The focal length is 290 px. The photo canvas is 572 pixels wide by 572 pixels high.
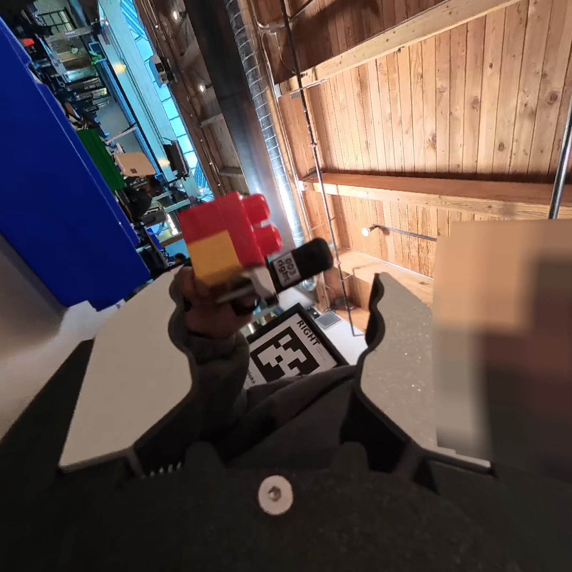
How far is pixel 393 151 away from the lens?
3.20 metres

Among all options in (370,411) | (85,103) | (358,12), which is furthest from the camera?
(85,103)

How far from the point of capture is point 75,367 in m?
0.08

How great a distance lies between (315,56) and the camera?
11.470ft

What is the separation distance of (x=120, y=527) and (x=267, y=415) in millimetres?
403

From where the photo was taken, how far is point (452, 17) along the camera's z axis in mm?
1907

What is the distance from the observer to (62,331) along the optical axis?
299 mm

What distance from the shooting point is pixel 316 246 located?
15.10 inches

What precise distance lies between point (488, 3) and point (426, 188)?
1.25 m

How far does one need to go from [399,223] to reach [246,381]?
3.34 metres

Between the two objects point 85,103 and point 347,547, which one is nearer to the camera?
point 347,547

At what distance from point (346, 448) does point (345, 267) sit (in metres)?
4.51

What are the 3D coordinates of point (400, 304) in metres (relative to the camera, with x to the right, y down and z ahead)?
(0.040, 0.007, 0.102)

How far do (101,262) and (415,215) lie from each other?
11.621ft

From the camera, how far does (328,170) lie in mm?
4356

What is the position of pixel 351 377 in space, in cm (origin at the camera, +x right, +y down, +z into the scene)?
(9.7, 13.6, 42.6)

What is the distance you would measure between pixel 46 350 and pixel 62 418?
0.25 m

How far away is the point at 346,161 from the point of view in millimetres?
3912

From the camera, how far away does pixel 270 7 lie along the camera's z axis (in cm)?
348.5

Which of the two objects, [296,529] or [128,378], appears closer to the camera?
[296,529]

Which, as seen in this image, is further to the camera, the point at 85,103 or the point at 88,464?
the point at 85,103

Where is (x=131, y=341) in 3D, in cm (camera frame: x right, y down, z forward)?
(-4.5, 1.7, 8.4)

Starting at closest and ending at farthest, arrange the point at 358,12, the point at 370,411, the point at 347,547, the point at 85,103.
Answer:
1. the point at 347,547
2. the point at 370,411
3. the point at 358,12
4. the point at 85,103
